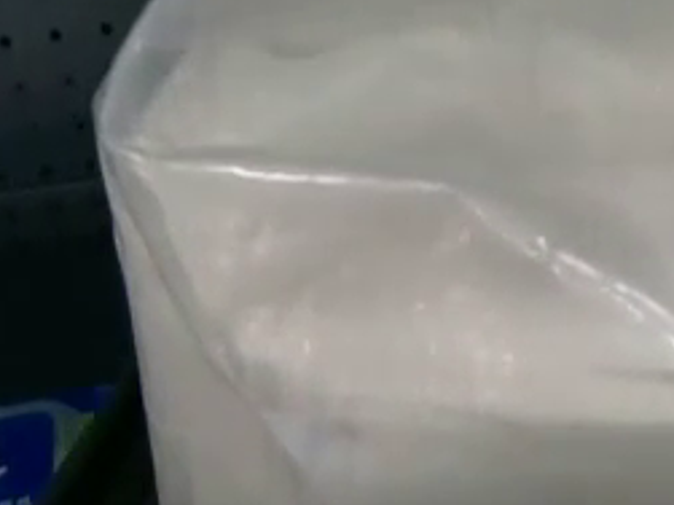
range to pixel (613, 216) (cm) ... 6.8
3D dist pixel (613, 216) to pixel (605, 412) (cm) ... 1.6
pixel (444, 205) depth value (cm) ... 6.8
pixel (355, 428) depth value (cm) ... 6.5
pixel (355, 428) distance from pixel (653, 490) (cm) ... 2.3
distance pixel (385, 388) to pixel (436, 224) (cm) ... 1.3
